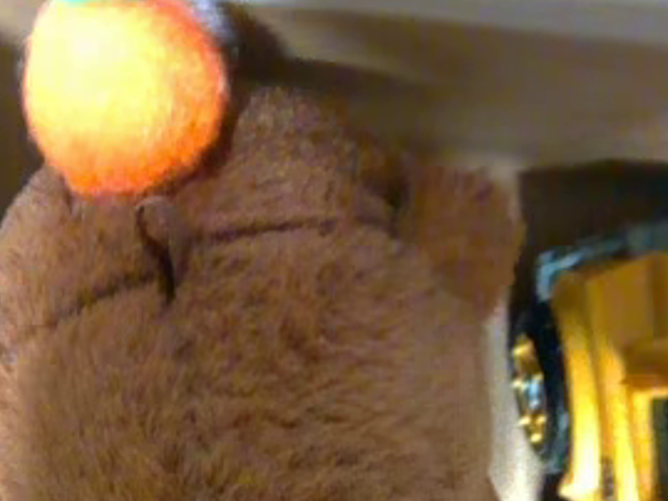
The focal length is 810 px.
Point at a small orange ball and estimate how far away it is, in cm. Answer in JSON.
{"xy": [125, 73], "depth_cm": 8.4}
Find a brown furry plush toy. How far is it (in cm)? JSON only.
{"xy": [197, 383], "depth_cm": 7.8}
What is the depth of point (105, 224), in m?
0.086
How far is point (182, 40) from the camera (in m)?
0.087
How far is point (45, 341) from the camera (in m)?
0.083
